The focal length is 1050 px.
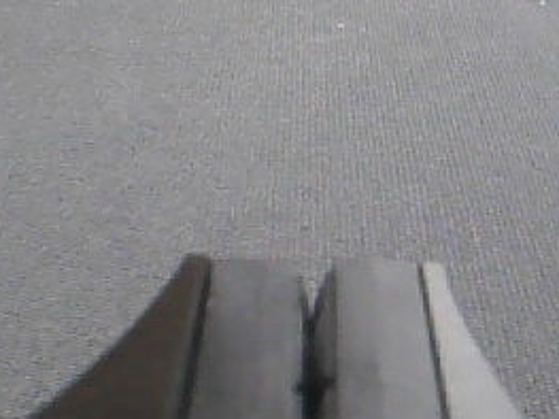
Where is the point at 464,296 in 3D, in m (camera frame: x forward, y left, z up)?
(0.328, -0.057, -0.027)

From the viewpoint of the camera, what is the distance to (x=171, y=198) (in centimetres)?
36.3

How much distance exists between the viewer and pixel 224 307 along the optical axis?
10.6cm

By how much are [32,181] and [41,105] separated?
0.056 metres

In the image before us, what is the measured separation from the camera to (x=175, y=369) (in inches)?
3.68

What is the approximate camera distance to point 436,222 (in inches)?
14.21

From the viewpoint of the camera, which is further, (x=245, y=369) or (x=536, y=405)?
(x=536, y=405)

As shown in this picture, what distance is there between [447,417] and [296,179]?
0.288 meters

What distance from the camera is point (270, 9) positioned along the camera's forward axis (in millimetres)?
501

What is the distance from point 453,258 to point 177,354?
0.843ft

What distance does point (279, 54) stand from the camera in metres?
0.462

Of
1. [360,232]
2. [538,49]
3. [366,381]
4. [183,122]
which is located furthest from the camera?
[538,49]

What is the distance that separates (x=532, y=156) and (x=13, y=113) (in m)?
0.200

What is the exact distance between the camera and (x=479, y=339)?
1.025 feet

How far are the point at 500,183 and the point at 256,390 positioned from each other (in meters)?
0.304

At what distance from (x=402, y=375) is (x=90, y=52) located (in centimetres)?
37.7

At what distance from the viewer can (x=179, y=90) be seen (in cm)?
42.7

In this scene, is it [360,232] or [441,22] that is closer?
[360,232]

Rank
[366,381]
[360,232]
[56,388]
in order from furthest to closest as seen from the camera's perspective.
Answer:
[360,232] > [56,388] > [366,381]

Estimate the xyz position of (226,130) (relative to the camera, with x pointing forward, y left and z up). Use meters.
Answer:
(0.403, 0.021, 0.030)

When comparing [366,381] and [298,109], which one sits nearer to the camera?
[366,381]

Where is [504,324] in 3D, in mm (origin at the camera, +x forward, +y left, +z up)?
(319, -68, -34)

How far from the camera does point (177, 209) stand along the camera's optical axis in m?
0.356
